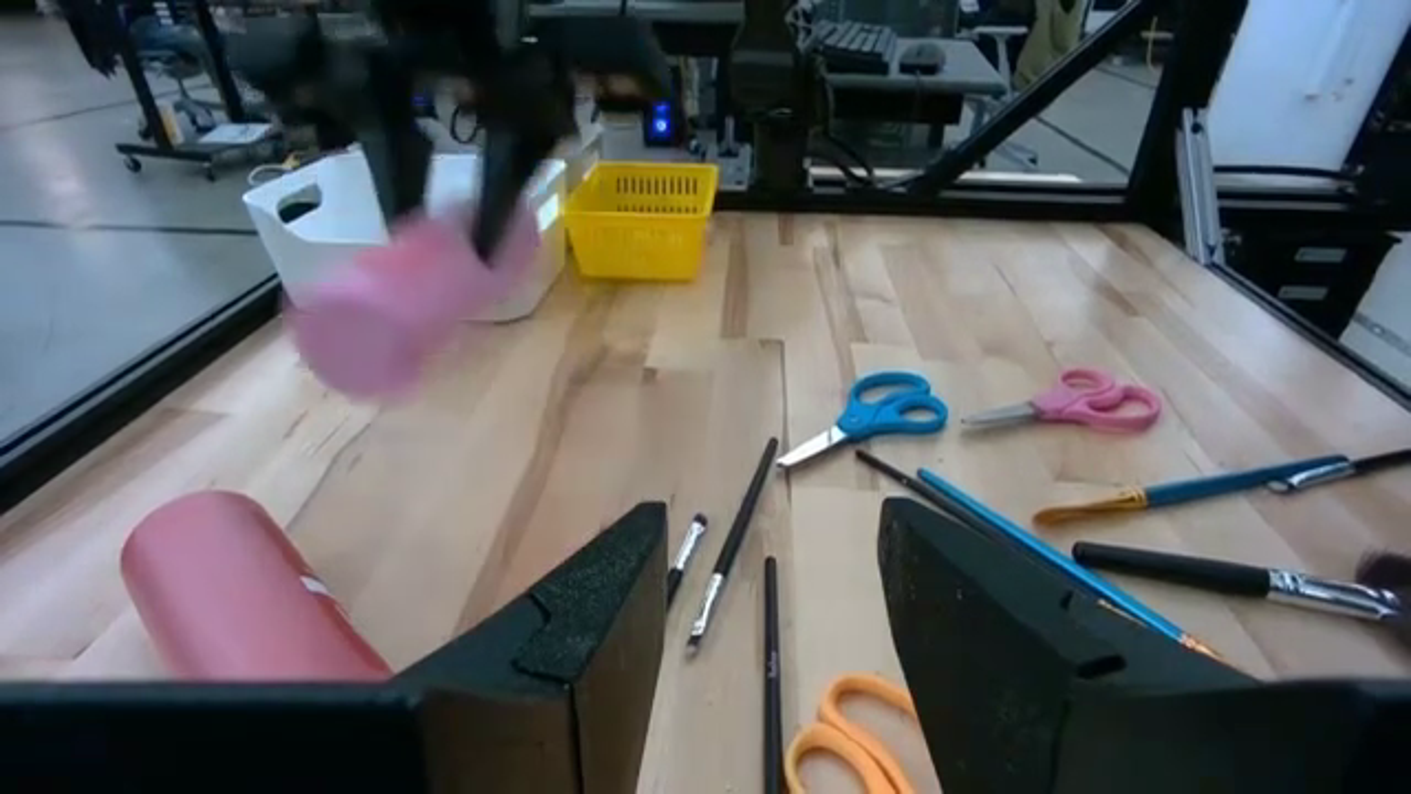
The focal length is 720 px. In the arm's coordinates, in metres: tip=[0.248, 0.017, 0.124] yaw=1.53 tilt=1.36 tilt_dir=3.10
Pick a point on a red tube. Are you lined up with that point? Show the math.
Red tube: pixel (237, 607)
Spot straight below the gripper: below the picture
Error right in the picture: about -0.156 m
Error up in the picture: about 0.066 m
Picture right, in the arm's axes = (cos(yaw), sin(yaw)) = (cos(1.53), sin(1.53)) = (0.041, 0.999)
Picture up, in the arm's axes = (-sin(yaw), cos(yaw)) = (-0.999, 0.041)
Move = error right * picture right + error up * picture up = -0.156 * (0.041, 0.999) + 0.066 * (-0.999, 0.041) = (-0.072, -0.153) m
Goal = tip + move = (0.248, 0.017) + (-0.072, -0.153) = (0.176, -0.136) m
Length of the move = sqrt((-0.072)^2 + (-0.153)^2) = 0.169 m
Lined up (within 0.02 m)? 0.169 >= 0.02, so no
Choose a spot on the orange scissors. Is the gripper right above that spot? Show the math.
Orange scissors: pixel (830, 735)
Spot straight below the gripper: below the picture
Error right in the picture: about 0.028 m
Error up in the picture: about 0.057 m
Picture right, in the arm's axes = (cos(yaw), sin(yaw)) = (cos(1.53), sin(1.53)) = (0.041, 0.999)
Picture up, in the arm's axes = (-sin(yaw), cos(yaw)) = (-0.999, 0.041)
Move = error right * picture right + error up * picture up = 0.028 * (0.041, 0.999) + 0.057 * (-0.999, 0.041) = (-0.056, 0.030) m
Goal = tip + move = (0.248, 0.017) + (-0.056, 0.030) = (0.192, 0.047) m
Length of the move = sqrt((-0.056)^2 + 0.030^2) = 0.064 m
Lined up (within 0.02 m)? 0.064 >= 0.02, so no
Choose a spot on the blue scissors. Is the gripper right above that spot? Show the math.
Blue scissors: pixel (874, 417)
Spot straight below the gripper: below the picture
Error right in the picture: about 0.076 m
Error up in the picture: about 0.245 m
Picture right, in the arm's axes = (cos(yaw), sin(yaw)) = (cos(1.53), sin(1.53)) = (0.041, 0.999)
Picture up, in the arm's axes = (-sin(yaw), cos(yaw)) = (-0.999, 0.041)
Move = error right * picture right + error up * picture up = 0.076 * (0.041, 0.999) + 0.245 * (-0.999, 0.041) = (-0.242, 0.086) m
Goal = tip + move = (0.248, 0.017) + (-0.242, 0.086) = (0.006, 0.103) m
Length of the move = sqrt((-0.242)^2 + 0.086^2) = 0.257 m
Lined up (within 0.02 m)? 0.257 >= 0.02, so no
